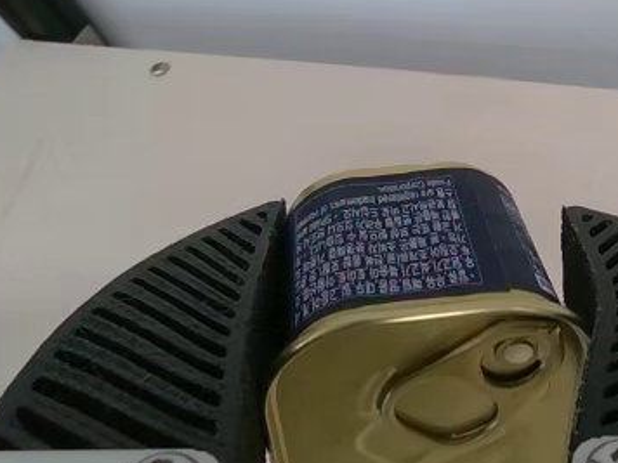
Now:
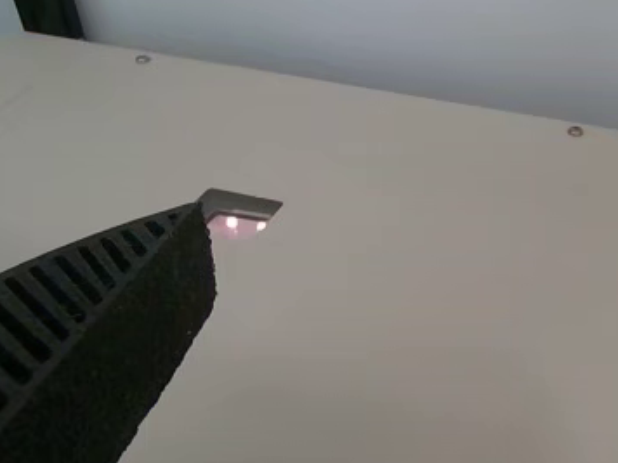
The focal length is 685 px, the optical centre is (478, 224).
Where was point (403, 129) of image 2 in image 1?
[512, 159]
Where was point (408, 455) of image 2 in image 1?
out of view
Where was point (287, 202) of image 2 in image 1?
hidden
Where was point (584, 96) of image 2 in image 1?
out of view
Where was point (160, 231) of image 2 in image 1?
on the gripper
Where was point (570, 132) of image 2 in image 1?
out of view
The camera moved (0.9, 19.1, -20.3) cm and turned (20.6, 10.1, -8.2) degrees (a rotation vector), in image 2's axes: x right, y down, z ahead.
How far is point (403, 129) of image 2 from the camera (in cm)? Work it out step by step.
In image 1: (512, 159)
Lens distortion: small
With the camera's turn undone = (512, 159) rotated by (-20.6, -10.1, 8.2) degrees = (380, 407)
Parallax in y = 407 - 129 = 278 px
Pixels from centre = 407 - 224 = 183 px
Depth = (focal length * move down - pixels from centre * move ahead) / parallax = (685 * 19.1 - 183 * (-20.3)) / 278 = (13083.5 - (-3714.9)) / 278 = 16798.4 / 278 = 60.4 cm
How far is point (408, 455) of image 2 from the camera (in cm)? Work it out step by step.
In image 1: out of view, so can't triangulate
Depth: about 34.1 cm
